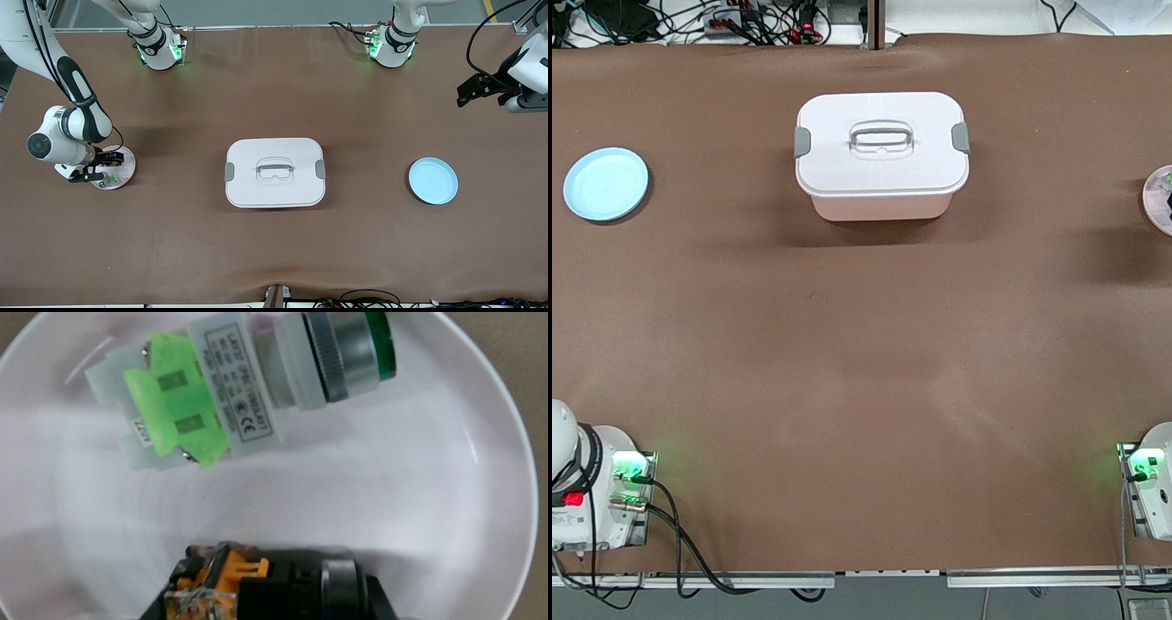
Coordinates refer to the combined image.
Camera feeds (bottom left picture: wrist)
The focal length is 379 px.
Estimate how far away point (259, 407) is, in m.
0.10
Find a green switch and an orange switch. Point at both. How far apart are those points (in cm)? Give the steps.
Green switch: pixel (239, 388), depth ~ 9.7 cm
Orange switch: pixel (263, 616), depth ~ 12.0 cm
Difference in the image plane ~ 6.9 cm
Depth difference = 12.0 - 9.7 = 2.3 cm
Distance = sqrt(difference in the image plane**2 + depth difference**2) = sqrt(6.9**2 + 2.3**2) = 7.3 cm
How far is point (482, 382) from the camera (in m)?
0.11
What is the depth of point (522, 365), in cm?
12.3
